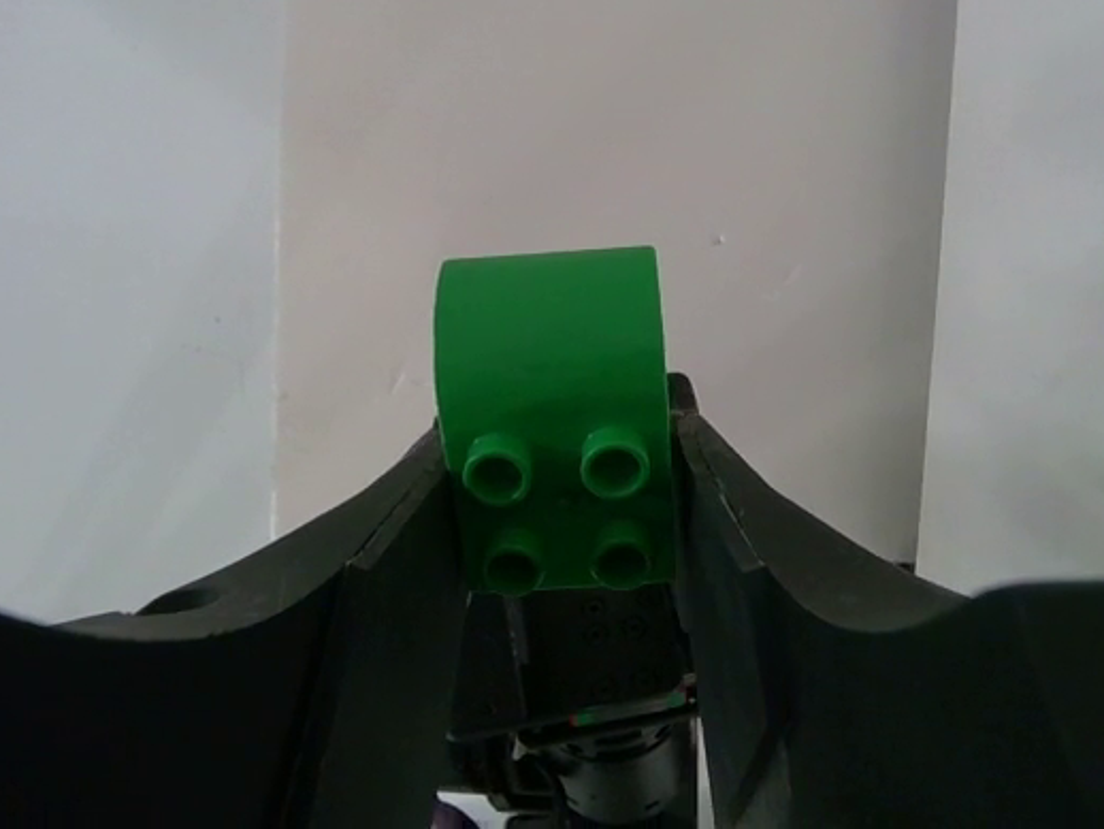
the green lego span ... 4.8 cm
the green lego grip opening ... 3.0 cm
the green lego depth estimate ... 11.3 cm
